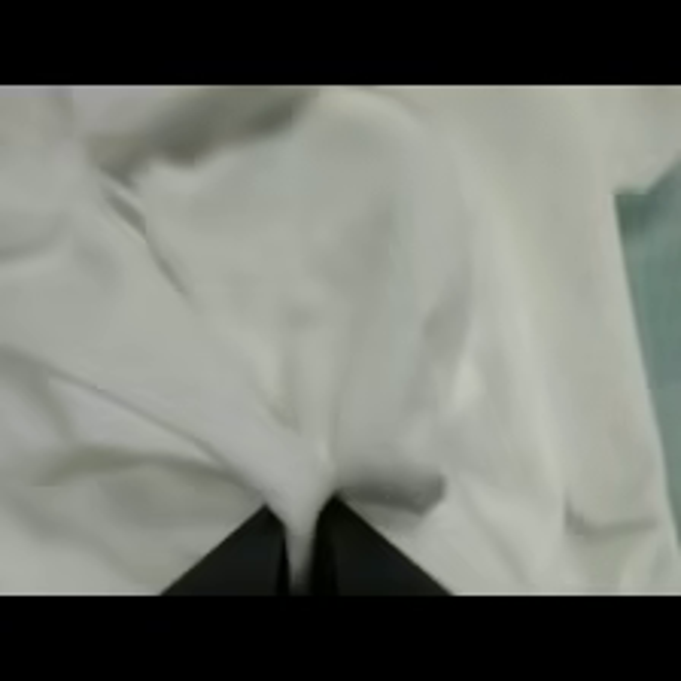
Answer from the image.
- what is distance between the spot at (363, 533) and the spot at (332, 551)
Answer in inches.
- 0.4 in.
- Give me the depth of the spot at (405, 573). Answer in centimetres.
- 14.1 cm.
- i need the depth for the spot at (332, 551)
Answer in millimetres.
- 156 mm.
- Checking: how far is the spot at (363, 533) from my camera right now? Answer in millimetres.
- 164 mm.
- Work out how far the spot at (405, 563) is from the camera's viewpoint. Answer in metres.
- 0.145 m.
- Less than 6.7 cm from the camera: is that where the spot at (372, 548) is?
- No.
